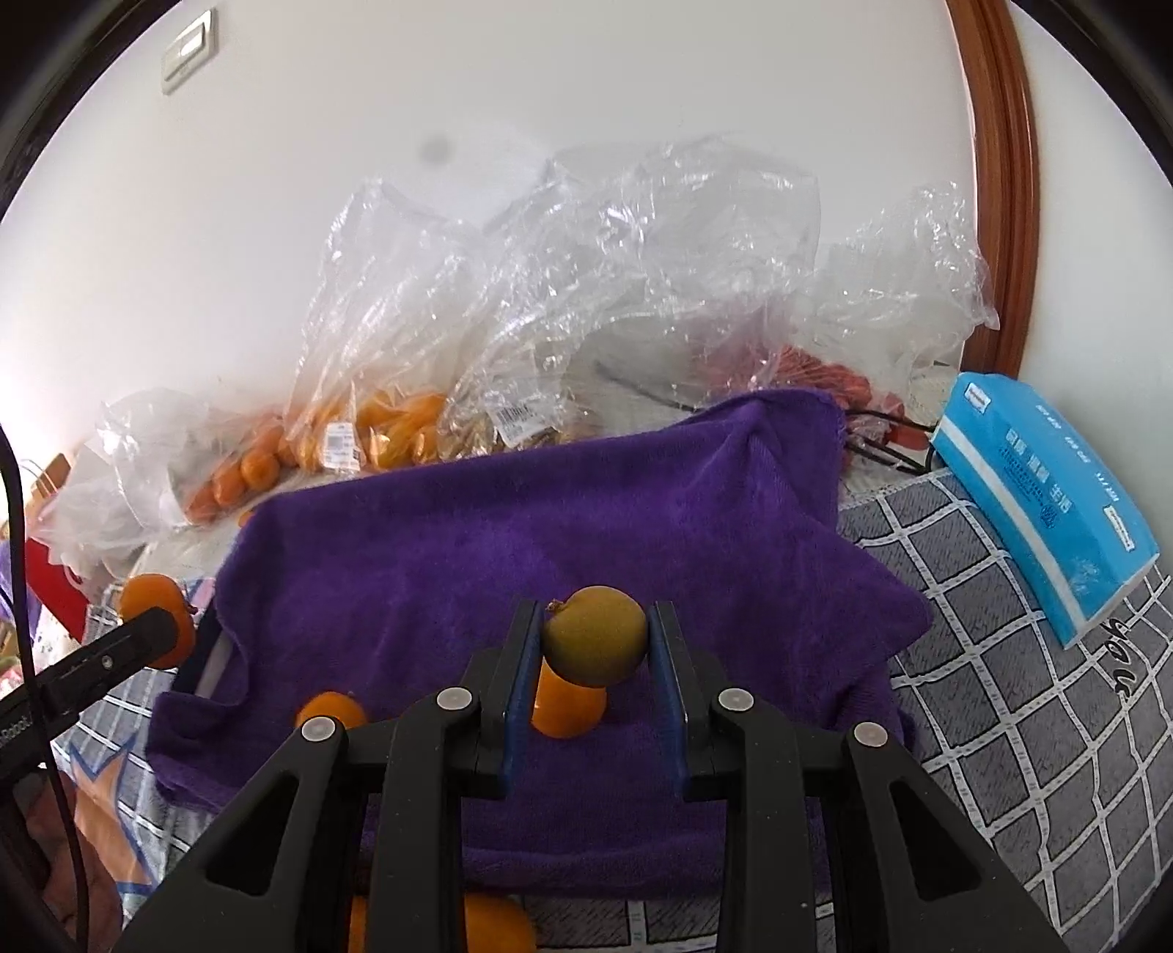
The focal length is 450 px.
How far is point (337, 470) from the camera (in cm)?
32.8
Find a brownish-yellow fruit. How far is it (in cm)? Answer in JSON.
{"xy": [592, 633], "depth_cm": 10.7}
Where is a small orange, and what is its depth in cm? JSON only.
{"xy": [568, 709], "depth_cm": 14.4}
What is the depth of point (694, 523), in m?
0.227
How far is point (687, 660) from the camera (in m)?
0.091
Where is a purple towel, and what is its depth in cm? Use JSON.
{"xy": [368, 590], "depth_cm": 22.7}
